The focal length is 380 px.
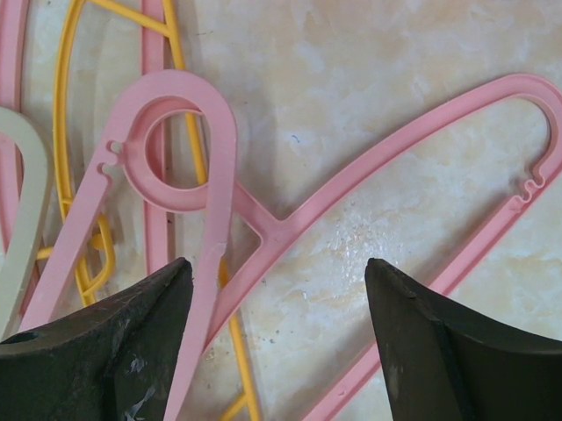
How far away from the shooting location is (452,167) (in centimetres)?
26.5

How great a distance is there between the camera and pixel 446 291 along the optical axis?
0.868ft

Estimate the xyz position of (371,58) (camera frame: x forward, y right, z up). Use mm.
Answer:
(262, 63, 106)

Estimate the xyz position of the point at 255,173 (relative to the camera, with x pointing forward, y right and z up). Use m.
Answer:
(0.262, -0.018, 0.026)

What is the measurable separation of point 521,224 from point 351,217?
123 mm

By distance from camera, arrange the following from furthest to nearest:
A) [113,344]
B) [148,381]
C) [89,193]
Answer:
[89,193] > [148,381] > [113,344]

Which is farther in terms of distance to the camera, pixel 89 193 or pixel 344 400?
pixel 344 400

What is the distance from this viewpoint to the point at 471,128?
26.5 centimetres

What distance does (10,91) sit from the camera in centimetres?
25.4

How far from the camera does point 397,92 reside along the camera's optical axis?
0.863ft

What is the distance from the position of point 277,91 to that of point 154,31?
88 millimetres

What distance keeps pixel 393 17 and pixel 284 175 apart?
13.4 centimetres

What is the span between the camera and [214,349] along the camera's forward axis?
26.4 cm

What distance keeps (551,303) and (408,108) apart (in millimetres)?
176

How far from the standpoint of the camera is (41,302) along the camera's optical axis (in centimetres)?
23.7

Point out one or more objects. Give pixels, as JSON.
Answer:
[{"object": "pink hanger", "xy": [375, 167]}]

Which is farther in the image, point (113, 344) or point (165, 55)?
point (165, 55)

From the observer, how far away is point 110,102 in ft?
0.849
